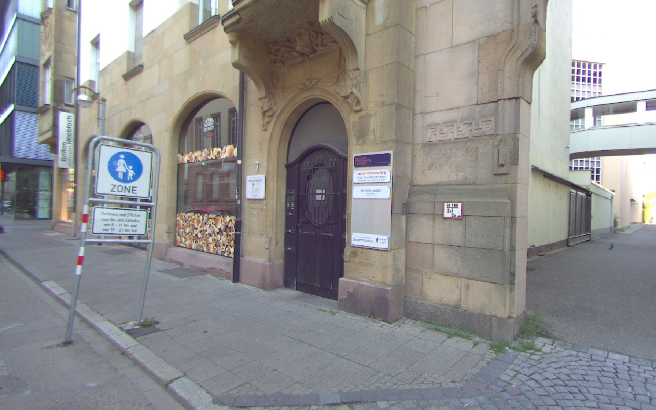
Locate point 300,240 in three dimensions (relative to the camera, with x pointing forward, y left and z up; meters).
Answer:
(6.17, 0.47, -0.58)

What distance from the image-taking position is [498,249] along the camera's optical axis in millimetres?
3874

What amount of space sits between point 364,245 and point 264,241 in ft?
7.19

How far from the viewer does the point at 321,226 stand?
19.0ft

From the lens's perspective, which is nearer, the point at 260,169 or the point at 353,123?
the point at 353,123

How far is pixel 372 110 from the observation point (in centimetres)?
471

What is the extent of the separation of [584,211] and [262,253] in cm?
1700

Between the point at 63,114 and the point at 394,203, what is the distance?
15846mm

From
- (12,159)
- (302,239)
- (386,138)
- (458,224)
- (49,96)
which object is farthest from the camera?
(12,159)

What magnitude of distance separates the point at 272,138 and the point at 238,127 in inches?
31.9

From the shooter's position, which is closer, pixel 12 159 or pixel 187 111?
pixel 187 111

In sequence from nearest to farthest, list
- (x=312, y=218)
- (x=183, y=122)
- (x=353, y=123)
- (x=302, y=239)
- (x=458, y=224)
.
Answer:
(x=458, y=224) → (x=353, y=123) → (x=302, y=239) → (x=312, y=218) → (x=183, y=122)

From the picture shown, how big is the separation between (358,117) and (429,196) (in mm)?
1397

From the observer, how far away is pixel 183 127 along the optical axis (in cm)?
924

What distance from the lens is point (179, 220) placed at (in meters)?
8.98

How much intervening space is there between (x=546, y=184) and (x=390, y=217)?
8.89m

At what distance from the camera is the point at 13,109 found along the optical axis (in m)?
25.8

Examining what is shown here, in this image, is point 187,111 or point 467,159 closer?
point 467,159

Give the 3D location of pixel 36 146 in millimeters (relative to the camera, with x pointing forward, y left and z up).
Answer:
(26764, 21070, 4079)

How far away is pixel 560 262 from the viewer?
8.16m

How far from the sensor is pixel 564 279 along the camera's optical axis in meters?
6.17

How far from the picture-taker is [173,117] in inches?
347

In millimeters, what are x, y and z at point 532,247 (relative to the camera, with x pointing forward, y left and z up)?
(9714, -5598, -1112)
